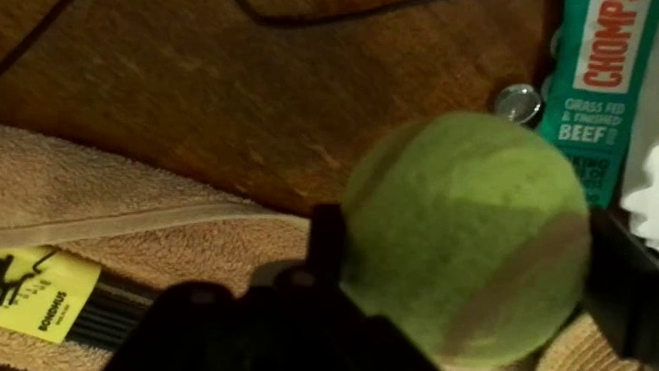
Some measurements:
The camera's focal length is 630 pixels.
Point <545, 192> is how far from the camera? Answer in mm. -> 140 mm
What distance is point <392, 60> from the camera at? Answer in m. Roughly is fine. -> 0.25 m
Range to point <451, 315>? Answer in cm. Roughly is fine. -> 14 cm
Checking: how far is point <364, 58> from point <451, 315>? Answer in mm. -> 140 mm
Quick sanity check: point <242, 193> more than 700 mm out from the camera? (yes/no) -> No
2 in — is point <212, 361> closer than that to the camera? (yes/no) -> No
